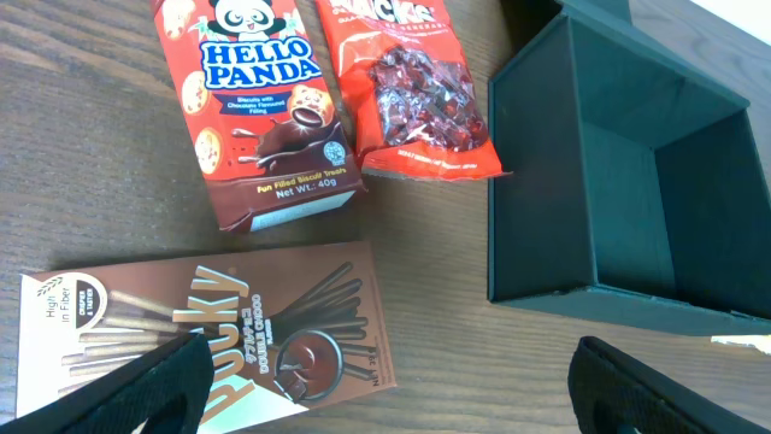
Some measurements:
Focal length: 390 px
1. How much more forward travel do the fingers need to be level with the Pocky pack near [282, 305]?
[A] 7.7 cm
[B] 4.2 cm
A
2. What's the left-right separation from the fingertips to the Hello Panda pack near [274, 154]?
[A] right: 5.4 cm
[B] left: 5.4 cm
B
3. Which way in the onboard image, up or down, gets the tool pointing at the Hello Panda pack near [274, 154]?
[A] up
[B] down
A
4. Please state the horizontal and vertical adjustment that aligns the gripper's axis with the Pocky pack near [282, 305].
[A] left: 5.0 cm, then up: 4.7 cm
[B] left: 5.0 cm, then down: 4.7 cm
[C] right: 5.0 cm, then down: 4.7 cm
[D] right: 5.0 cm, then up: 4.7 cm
B
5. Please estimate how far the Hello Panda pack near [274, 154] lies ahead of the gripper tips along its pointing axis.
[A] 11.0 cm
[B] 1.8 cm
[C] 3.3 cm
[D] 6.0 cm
A
